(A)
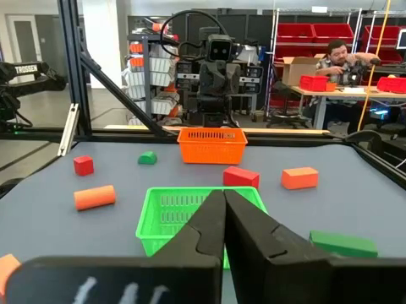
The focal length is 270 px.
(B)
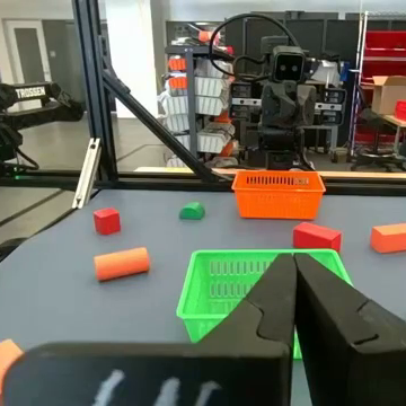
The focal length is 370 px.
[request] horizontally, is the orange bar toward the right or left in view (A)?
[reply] left
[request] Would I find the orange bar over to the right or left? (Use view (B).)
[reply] left
